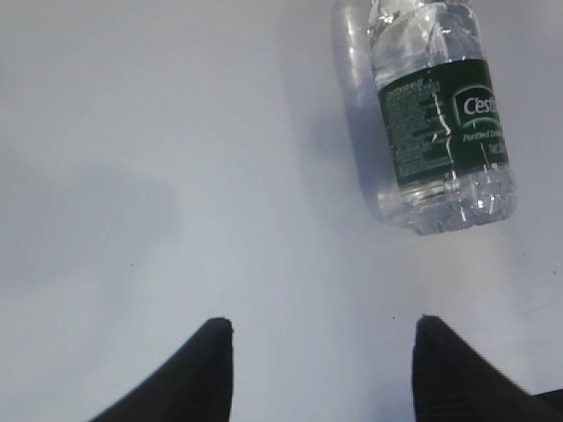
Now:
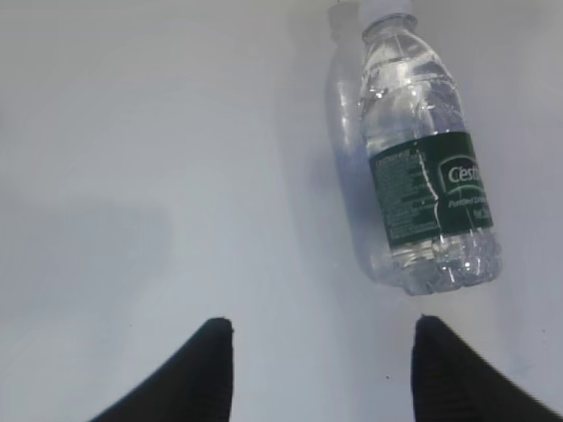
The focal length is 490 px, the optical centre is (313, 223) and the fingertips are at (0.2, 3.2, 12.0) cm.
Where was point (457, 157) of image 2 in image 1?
[473, 87]
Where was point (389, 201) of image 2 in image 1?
[400, 135]
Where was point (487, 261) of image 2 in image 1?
[501, 199]
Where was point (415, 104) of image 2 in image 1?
[428, 31]
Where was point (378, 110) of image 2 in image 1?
[389, 37]
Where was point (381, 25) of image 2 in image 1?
out of view
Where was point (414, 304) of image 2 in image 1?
[423, 244]
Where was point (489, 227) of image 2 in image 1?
[504, 163]
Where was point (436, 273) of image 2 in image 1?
[447, 212]
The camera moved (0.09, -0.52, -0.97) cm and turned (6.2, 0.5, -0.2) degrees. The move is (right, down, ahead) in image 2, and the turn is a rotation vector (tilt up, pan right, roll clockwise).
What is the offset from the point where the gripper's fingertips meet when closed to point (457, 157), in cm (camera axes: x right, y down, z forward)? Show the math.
Match in image 1: (473, 87)
Lens distortion: small, but the shift is too small to rely on once the turn is undone
Estimated depth ~ 26.2 cm
Right of the camera = (x - centre x) * depth / focal length = (457 - 313) * 26.2 / 490 = 7.7 cm
Down from the camera = (y - centre y) * depth / focal length = (157 - 223) * 26.2 / 490 = -3.5 cm
Offset = (right, down, depth) - fingertips = (7.7, -3.5, 26.2) - (0.2, 3.2, 12.0) = (7.5, -6.7, 14.2) cm
Between the fingers? no
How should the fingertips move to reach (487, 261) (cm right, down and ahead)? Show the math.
Match in image 1: (501, 199)
Lens distortion: small
Corrected for the turn = (501, 199) rotated by (-6.2, -0.5, 0.2) degrees = (496, 253)
Shift in x = 496 - 487 = 9 px, too small to triangulate
Estimated depth ~ 26.2 cm
Right of the camera = (x - centre x) * depth / focal length = (487 - 313) * 26.2 / 490 = 9.3 cm
Down from the camera = (y - centre y) * depth / focal length = (261 - 223) * 26.2 / 490 = 2.0 cm
Offset = (right, down, depth) - fingertips = (9.3, 2.0, 26.2) - (0.2, 3.2, 12.0) = (9.1, -1.2, 14.2) cm
Between the fingers? no
